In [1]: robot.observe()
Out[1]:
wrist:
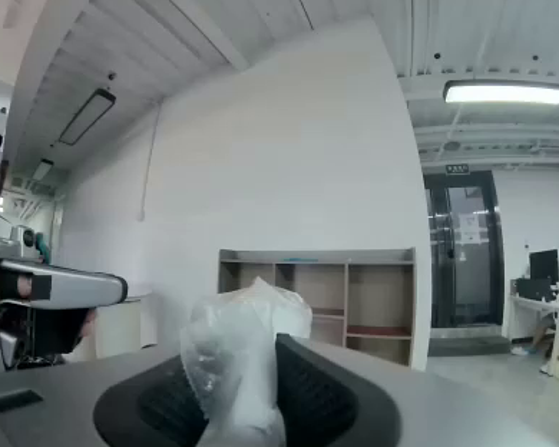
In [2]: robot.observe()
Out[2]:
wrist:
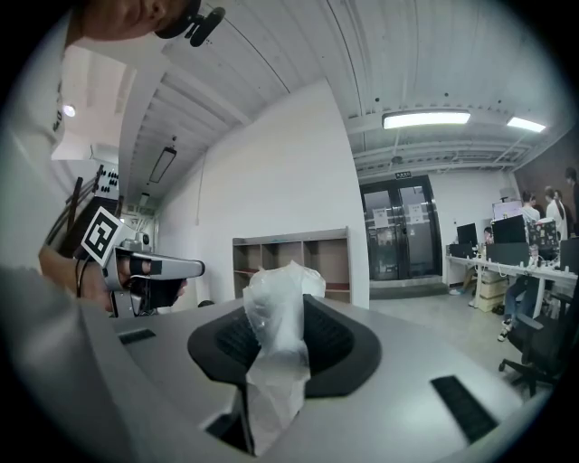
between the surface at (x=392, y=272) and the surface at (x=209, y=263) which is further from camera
the surface at (x=392, y=272)

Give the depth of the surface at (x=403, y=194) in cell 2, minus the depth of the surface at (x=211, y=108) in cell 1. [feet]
3.9 feet

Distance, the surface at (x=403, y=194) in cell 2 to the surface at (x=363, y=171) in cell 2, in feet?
3.8 feet

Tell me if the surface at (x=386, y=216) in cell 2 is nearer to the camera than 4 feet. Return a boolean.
false

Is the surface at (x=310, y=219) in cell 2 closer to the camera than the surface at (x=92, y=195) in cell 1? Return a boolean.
true

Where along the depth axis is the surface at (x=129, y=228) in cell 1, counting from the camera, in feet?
5.5 feet

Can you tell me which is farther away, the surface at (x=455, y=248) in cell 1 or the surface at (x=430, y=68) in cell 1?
the surface at (x=455, y=248) in cell 1

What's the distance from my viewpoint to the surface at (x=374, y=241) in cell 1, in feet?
3.0 feet

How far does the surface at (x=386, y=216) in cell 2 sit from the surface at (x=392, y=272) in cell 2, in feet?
4.4 feet

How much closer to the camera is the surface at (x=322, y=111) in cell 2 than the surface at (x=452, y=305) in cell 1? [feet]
6.0 feet

